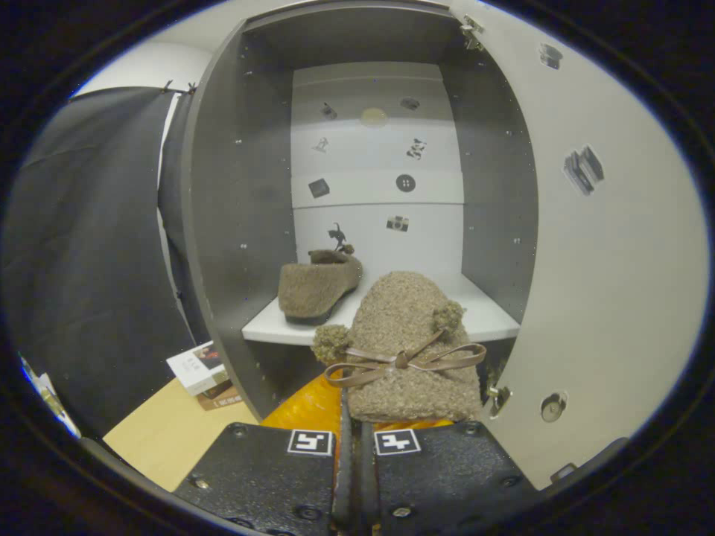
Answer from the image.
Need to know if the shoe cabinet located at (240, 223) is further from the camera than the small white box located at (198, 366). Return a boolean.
false

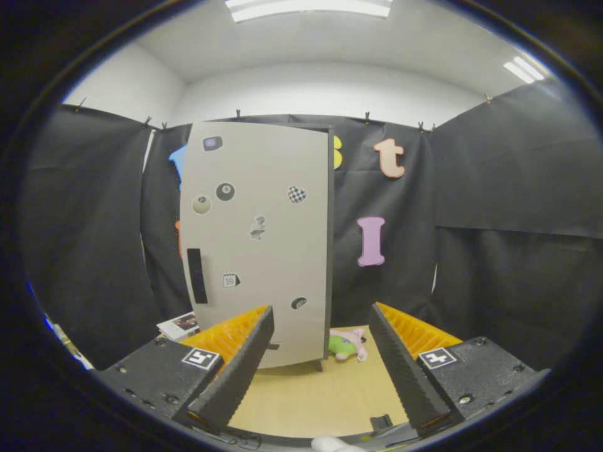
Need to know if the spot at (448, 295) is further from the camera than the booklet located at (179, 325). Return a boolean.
true

